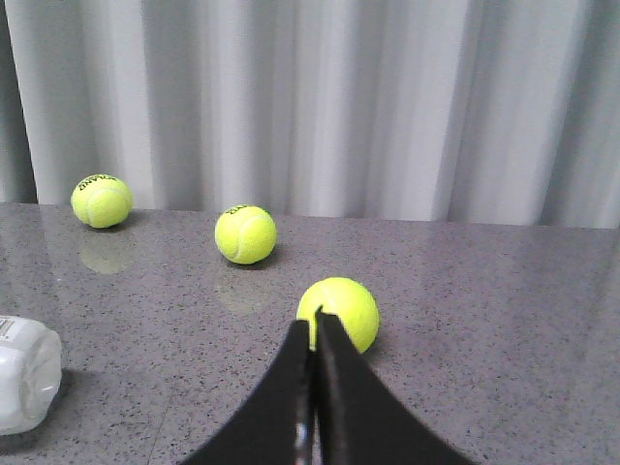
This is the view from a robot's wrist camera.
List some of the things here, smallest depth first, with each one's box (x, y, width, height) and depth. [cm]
white cylindrical object: [0, 316, 62, 119]; 29.9 cm
yellow tennis ball: [296, 277, 85, 76]; 37.5 cm
yellow tennis ball: [215, 204, 62, 60]; 50.8 cm
yellow tennis ball: [71, 174, 62, 55]; 57.2 cm

